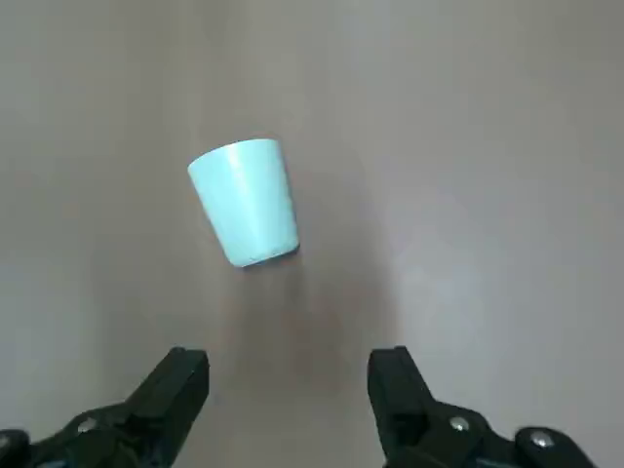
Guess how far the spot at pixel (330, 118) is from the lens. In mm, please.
Around 326 mm.
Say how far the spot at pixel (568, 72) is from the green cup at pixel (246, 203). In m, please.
I get 0.275 m.
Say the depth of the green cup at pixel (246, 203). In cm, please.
The green cup at pixel (246, 203) sits about 27.2 cm away.
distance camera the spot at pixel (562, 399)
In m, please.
0.276 m, roughly.
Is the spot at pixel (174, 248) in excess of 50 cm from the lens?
No.
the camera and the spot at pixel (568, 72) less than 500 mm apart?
Yes.
